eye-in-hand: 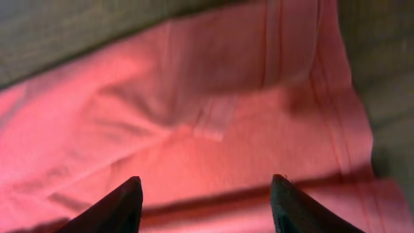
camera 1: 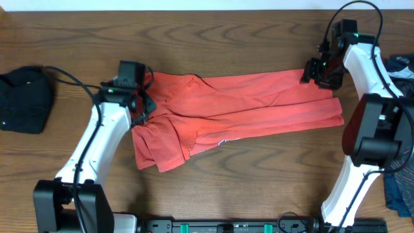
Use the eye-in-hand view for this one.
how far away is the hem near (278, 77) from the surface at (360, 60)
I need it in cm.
4.1 centimeters
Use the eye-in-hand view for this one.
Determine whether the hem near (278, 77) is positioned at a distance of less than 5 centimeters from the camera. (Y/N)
N
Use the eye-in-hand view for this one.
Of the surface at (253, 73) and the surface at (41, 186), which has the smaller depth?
The surface at (253, 73)
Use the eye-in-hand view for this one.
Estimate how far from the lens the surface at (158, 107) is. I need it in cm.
13.8 centimeters
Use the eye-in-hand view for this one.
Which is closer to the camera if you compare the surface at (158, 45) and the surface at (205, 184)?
The surface at (158, 45)
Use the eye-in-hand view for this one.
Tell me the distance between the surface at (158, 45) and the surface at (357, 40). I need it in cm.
10.6 centimeters
